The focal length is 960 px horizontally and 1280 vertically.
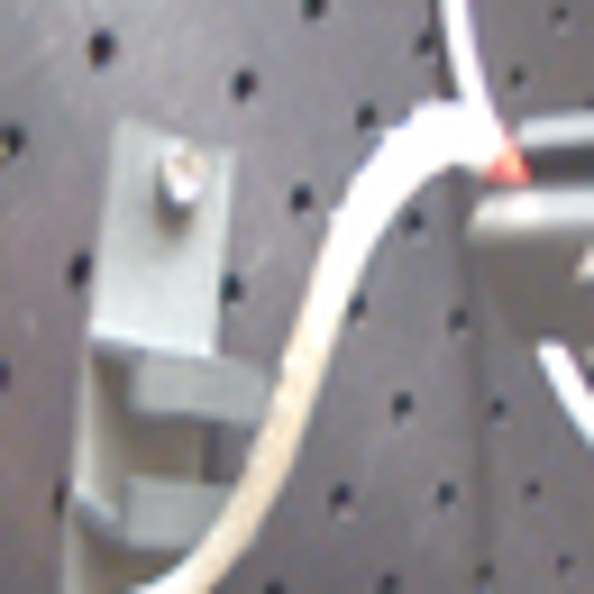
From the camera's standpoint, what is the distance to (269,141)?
212 mm

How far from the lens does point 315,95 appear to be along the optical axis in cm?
21.8

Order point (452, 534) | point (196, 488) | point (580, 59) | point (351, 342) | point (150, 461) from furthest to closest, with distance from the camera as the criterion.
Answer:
point (580, 59)
point (452, 534)
point (351, 342)
point (150, 461)
point (196, 488)

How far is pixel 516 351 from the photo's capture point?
0.849 feet

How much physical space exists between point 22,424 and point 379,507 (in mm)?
92

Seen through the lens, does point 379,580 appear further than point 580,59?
No

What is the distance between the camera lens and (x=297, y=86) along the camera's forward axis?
215mm

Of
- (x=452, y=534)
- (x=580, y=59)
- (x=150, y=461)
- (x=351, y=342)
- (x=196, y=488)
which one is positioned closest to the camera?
(x=196, y=488)

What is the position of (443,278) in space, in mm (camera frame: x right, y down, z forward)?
(37, -3, 242)

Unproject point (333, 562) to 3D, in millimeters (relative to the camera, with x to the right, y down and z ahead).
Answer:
(9, 47, 225)

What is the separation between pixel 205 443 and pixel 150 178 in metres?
0.045

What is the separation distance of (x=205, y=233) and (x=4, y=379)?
0.047m

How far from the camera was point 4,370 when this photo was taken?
182 mm

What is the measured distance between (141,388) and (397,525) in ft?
0.304

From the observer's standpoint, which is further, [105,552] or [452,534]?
[452,534]

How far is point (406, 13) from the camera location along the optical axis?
233mm

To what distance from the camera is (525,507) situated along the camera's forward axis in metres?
0.263

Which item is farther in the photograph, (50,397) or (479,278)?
(479,278)

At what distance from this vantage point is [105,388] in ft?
0.615

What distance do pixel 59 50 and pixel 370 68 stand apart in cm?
7.8

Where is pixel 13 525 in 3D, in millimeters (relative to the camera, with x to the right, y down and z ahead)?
(-55, 34, 181)

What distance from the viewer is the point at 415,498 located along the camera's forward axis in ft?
0.785

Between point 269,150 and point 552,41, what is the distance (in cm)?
9.9
